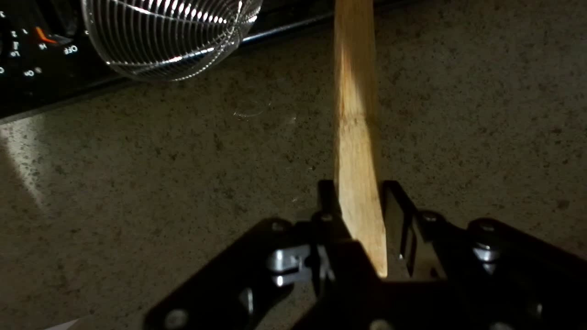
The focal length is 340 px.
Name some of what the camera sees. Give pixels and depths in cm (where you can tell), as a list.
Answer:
- wire strainer (178,37)
- wooden spoon (355,138): 17.5 cm

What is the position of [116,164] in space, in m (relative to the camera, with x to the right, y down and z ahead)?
(-0.229, -0.001, 0.429)

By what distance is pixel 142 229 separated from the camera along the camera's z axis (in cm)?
43.5

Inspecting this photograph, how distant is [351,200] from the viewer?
0.563 feet

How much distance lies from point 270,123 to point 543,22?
0.40 m

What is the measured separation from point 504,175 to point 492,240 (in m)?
0.41

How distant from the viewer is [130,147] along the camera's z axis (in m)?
0.43

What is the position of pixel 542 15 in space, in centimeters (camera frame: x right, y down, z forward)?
(33.6, -20.5, 46.0)

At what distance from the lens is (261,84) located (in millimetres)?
436

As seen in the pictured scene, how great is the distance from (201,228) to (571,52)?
555mm

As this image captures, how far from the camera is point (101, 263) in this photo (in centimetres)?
43.4

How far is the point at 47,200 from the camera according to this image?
42.7 cm

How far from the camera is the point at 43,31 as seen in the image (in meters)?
0.28

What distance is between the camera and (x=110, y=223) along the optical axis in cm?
43.2

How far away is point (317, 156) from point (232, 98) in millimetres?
133
